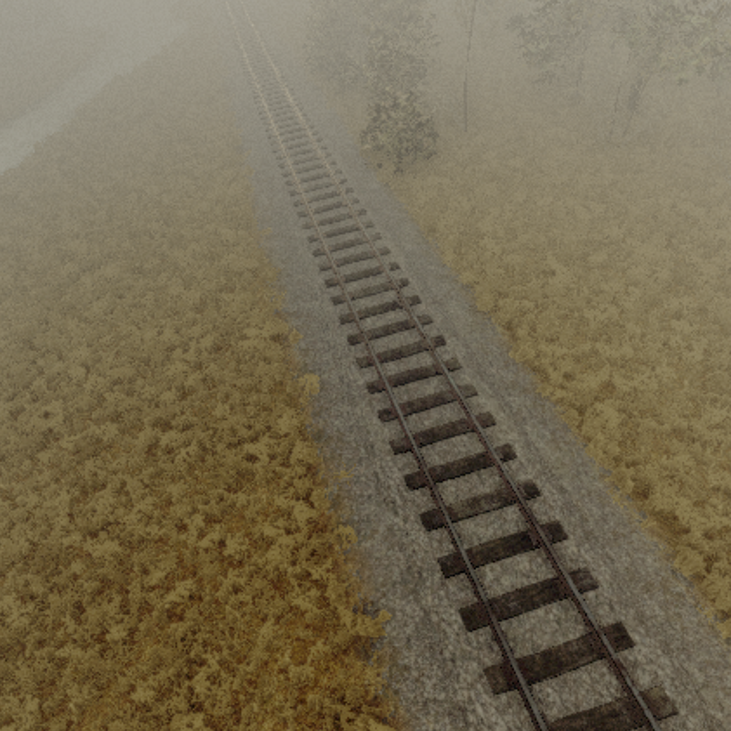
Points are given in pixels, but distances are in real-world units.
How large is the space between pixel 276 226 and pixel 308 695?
52.7 ft

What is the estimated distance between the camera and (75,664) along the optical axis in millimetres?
11060

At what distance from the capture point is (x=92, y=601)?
11.8 m

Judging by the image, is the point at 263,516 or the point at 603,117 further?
the point at 603,117

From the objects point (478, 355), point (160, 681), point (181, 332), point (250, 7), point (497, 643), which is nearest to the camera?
point (497, 643)

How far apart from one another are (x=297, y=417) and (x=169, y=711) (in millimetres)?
6676

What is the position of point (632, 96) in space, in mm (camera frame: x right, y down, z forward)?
(11807, -12031, 24636)

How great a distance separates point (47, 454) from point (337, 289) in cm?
948

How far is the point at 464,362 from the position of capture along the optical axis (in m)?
14.8

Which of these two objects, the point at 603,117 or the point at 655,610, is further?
the point at 603,117

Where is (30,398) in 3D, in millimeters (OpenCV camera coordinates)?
(-10154, 956, 16327)

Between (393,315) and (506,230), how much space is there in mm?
5983

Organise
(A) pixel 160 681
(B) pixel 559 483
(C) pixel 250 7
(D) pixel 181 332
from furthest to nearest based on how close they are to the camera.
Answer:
(C) pixel 250 7
(D) pixel 181 332
(B) pixel 559 483
(A) pixel 160 681

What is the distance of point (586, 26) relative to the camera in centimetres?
2583

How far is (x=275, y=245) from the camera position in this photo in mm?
20452

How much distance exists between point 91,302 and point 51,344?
2.73m

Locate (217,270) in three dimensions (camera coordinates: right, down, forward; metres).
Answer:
(-5.38, -3.51, 19.64)

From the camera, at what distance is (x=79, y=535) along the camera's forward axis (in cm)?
1277

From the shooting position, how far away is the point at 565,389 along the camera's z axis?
47.9 ft

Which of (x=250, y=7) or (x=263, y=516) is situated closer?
(x=263, y=516)

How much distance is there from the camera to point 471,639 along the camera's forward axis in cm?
1004

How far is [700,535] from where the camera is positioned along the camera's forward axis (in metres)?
11.3
